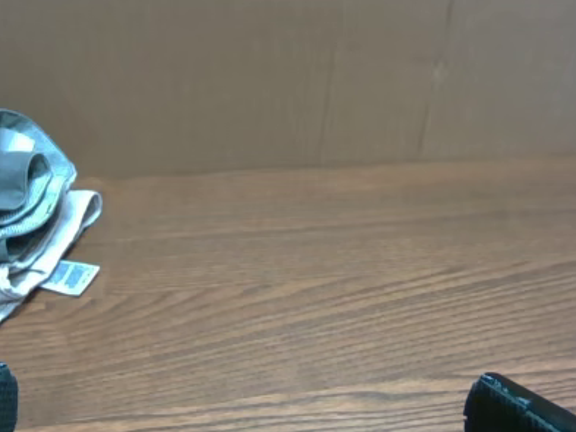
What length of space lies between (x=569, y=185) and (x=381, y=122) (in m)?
0.257

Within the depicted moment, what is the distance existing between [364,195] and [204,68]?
242 mm

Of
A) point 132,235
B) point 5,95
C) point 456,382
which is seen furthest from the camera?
point 5,95

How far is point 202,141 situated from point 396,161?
275 mm

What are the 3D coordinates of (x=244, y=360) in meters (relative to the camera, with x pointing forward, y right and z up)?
(0.333, -0.031, -0.102)

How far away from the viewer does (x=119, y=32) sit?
50.4 centimetres

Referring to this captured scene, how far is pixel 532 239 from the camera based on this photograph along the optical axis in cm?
51.6

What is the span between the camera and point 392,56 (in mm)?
603

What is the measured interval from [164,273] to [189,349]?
99mm

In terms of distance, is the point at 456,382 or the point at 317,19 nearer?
the point at 456,382

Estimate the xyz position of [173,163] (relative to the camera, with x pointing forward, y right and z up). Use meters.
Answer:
(0.602, -0.147, 0.068)

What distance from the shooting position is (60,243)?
414mm

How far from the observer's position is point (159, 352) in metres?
0.332

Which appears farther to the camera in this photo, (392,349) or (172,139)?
(172,139)

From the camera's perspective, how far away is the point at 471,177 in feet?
2.150

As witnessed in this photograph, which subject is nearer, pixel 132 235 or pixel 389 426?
pixel 389 426

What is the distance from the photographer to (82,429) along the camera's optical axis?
27.2 centimetres

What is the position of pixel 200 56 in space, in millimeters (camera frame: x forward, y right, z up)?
(541, -101, 183)

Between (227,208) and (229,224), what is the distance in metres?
0.039

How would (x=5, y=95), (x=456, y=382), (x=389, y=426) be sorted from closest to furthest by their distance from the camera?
1. (x=389, y=426)
2. (x=456, y=382)
3. (x=5, y=95)

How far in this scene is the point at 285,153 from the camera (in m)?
0.636

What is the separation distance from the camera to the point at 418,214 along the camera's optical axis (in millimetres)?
550

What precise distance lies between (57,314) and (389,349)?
25.5 centimetres
